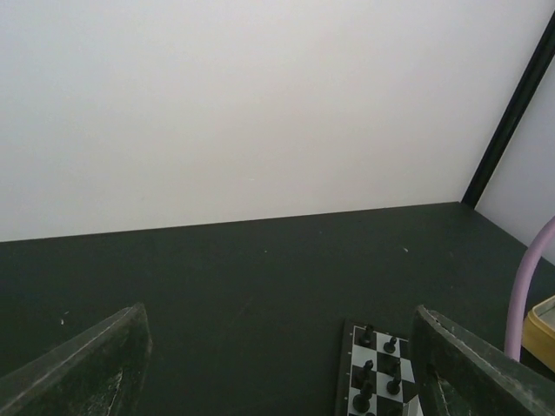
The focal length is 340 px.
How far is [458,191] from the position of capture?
36.54 inches

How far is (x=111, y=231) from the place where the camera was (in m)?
0.651

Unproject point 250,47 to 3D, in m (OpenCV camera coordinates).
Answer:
(-0.044, -0.259, 0.550)

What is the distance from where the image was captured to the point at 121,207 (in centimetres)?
63.2

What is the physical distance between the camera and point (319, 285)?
568 mm

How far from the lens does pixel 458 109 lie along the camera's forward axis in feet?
2.506

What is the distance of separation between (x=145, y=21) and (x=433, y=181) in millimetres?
733

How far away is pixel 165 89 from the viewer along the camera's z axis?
1.786 ft

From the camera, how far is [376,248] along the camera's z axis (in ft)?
2.218

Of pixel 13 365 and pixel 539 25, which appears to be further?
pixel 539 25

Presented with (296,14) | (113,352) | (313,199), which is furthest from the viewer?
(313,199)

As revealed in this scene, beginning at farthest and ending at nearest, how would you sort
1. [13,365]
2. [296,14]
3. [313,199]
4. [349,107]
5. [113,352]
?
[313,199], [349,107], [296,14], [13,365], [113,352]

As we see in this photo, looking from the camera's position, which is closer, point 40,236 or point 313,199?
point 40,236

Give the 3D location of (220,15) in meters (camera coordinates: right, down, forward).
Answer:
(-0.085, -0.289, 0.510)

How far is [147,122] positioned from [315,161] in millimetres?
335

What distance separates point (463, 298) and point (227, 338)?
16.15 inches

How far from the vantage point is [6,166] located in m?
0.532

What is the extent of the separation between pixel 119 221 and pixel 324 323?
0.422 metres

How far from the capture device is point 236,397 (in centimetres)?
39.5

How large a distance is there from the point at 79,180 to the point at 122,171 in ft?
0.233

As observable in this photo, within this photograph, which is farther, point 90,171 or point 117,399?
point 90,171

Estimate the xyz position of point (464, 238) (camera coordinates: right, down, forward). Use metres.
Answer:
(0.412, 0.068, 0.746)

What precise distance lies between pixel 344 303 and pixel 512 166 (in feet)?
2.004
